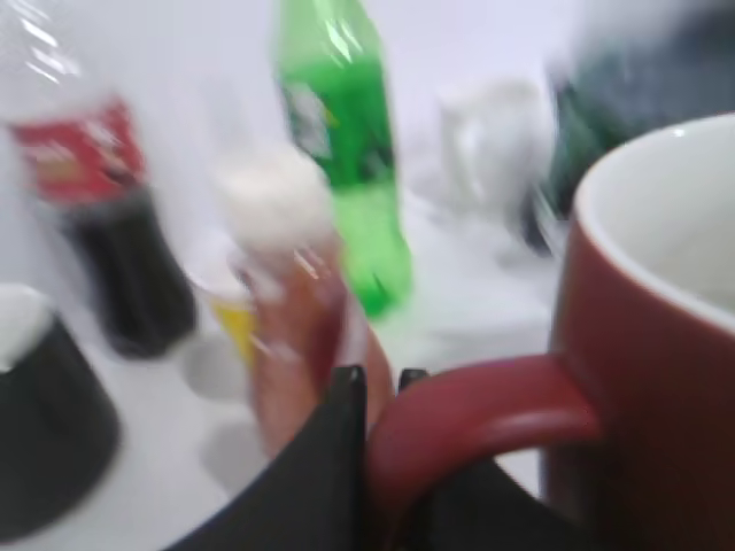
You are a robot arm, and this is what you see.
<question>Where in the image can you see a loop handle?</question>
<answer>column 482, row 402</answer>
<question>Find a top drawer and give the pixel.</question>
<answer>no top drawer in view</answer>
